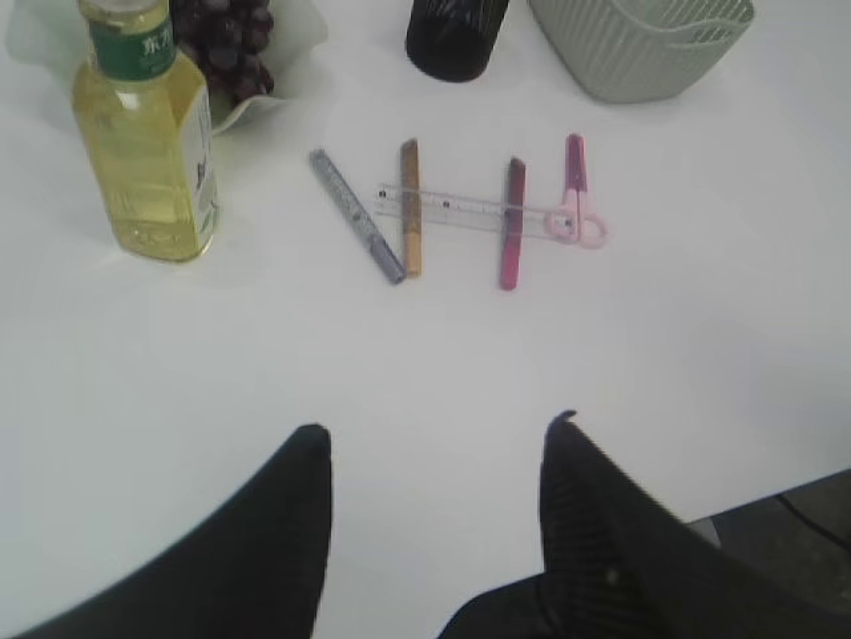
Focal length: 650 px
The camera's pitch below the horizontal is 59°.
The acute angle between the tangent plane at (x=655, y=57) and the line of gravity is 5°.
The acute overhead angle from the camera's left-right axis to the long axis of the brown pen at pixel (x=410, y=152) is 89°.
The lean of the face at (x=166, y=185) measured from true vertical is 3°.
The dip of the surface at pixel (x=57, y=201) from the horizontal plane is 0°.
